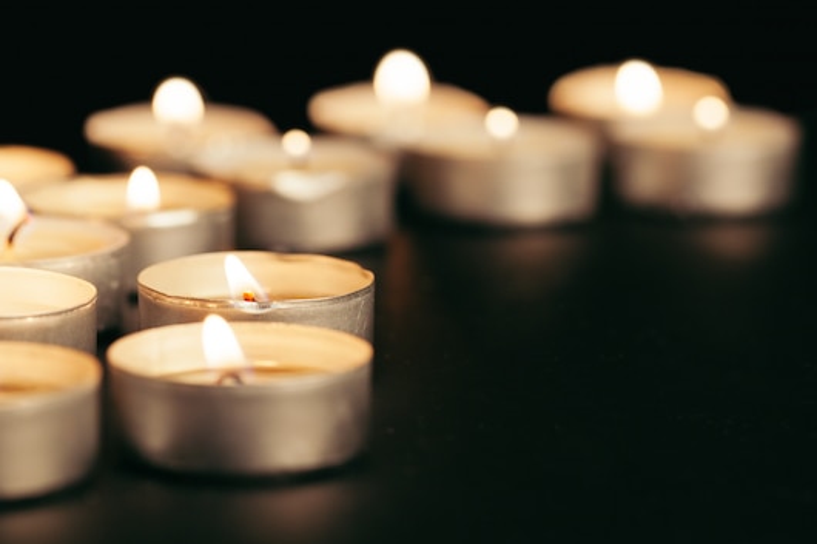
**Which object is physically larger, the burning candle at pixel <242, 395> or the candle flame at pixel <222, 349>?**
burning candle

